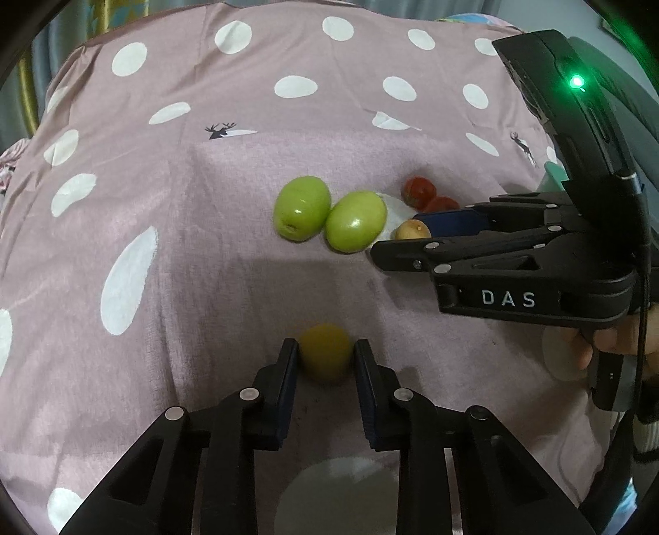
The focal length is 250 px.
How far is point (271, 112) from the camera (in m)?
0.275
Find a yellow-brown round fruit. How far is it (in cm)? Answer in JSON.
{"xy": [325, 346], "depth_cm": 11.1}
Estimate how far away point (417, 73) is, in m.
0.367
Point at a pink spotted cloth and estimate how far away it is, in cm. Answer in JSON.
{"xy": [152, 283], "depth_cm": 10.3}
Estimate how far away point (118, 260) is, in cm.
13.2
